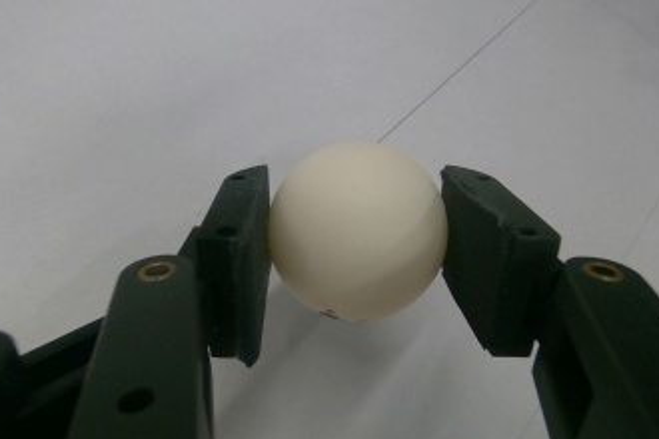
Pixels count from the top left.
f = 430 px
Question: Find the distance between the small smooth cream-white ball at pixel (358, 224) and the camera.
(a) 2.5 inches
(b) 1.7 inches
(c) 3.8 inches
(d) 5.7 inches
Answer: c

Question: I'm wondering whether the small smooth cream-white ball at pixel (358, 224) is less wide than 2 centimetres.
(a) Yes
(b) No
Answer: b

